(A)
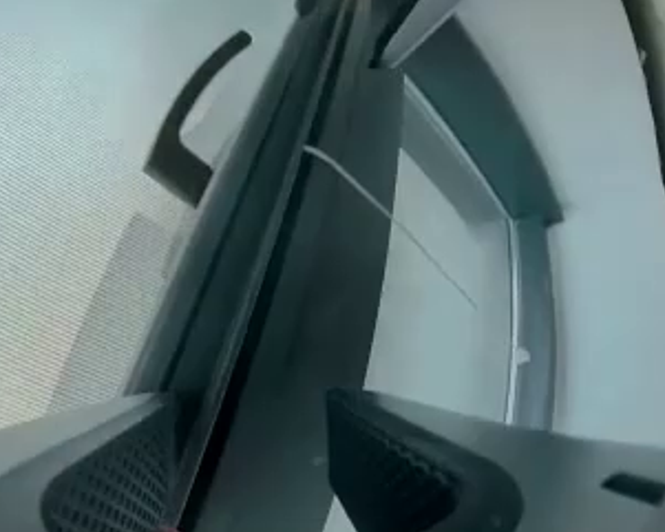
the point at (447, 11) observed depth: 144 millimetres
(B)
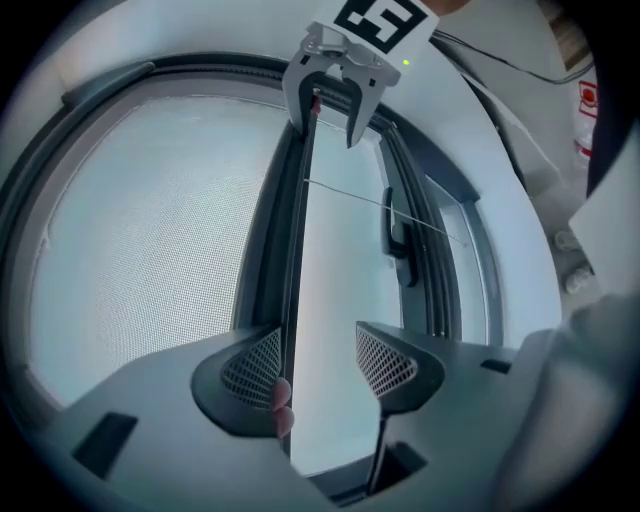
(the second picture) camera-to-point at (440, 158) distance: 445 millimetres
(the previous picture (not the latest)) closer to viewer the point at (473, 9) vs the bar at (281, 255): The bar at (281, 255)
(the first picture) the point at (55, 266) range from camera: 141 millimetres
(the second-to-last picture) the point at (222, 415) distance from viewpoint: 131 millimetres
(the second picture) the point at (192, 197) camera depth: 171 millimetres
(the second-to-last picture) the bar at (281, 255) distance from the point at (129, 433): 105 millimetres
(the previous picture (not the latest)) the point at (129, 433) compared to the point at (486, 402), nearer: The point at (129, 433)
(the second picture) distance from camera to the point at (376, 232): 279 millimetres
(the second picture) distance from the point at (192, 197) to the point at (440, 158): 775 millimetres
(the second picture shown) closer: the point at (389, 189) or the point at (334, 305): The point at (334, 305)
